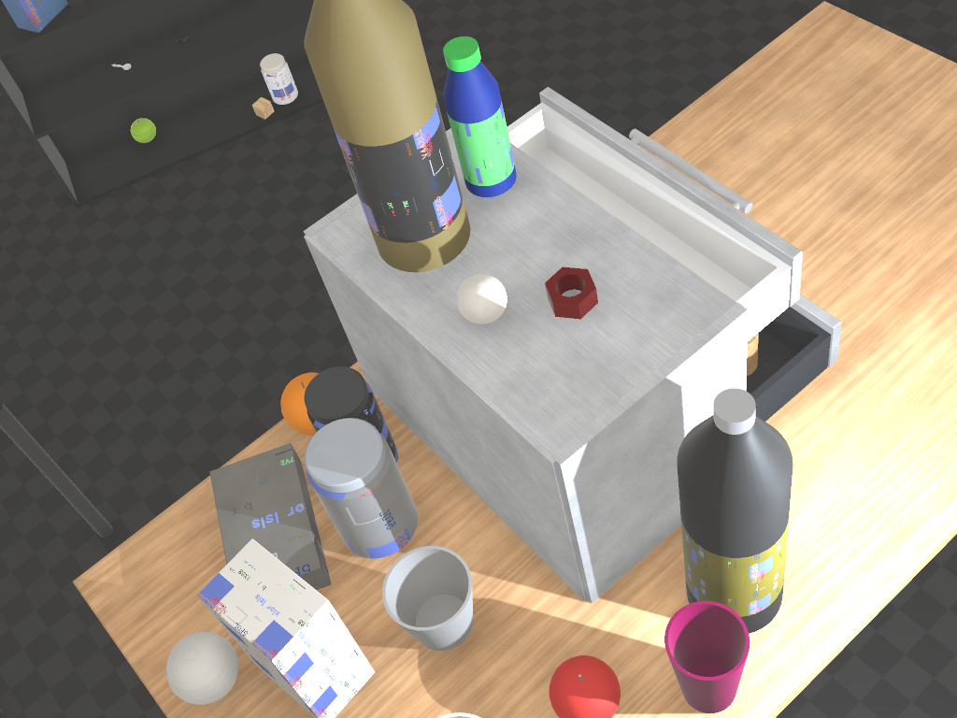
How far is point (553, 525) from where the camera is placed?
1025 mm

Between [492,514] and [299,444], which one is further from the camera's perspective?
[299,444]

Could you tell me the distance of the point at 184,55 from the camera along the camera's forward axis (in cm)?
273.5

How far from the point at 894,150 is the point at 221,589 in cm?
92.0

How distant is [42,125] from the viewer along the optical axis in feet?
8.763

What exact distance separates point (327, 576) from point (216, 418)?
1.282m

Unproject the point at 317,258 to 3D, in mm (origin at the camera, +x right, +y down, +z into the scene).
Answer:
(-154, -96, 1114)

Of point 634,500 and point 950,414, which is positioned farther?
point 950,414

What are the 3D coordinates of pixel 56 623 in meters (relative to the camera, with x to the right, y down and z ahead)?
(-0.781, 0.488, 2.160)

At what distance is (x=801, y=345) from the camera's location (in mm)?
1202

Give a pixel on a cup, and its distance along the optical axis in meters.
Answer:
(707, 653), 1.037 meters

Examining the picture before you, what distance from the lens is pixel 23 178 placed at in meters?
2.940

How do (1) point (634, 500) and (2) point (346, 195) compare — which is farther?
(2) point (346, 195)

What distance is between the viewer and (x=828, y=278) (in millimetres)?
1285

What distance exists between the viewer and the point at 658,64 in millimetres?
2778

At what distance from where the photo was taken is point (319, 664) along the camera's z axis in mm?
1014

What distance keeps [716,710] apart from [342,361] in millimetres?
1506

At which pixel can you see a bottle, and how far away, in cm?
(735, 509), 88.0 cm

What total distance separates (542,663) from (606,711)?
95mm
